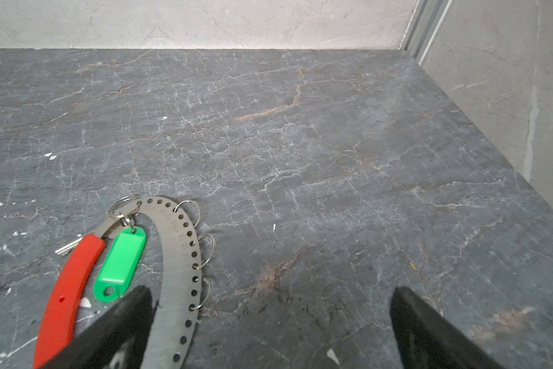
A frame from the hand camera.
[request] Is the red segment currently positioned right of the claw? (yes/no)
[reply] no
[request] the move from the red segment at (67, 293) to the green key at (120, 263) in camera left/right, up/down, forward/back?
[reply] 25 millimeters right / 12 millimeters up / 15 millimeters forward
